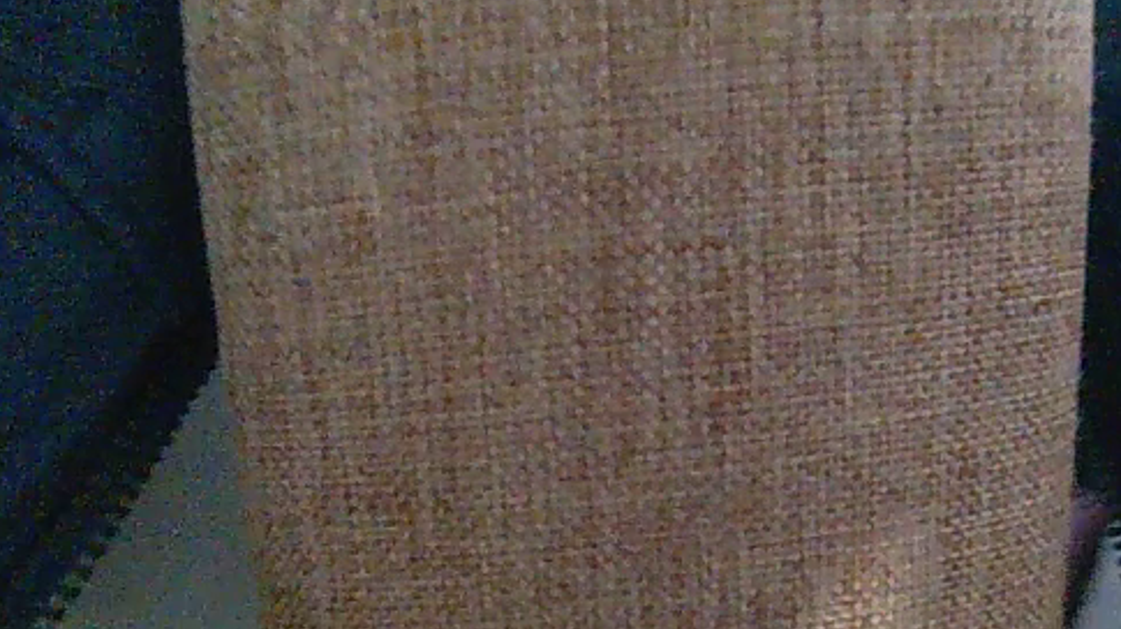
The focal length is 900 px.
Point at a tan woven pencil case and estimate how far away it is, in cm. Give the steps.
Pixel: (646, 445)
Edge pixels: (243, 444), (1071, 444)
Size in the image = 1071 - 243 = 828 px
Physical size ≈ 5.8 cm
Depth = focal length × physical size / size in the image = 900 × 5.8 / 828 = 6.3 cm
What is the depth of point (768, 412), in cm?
6.0
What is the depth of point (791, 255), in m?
0.059
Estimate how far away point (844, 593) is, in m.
0.063
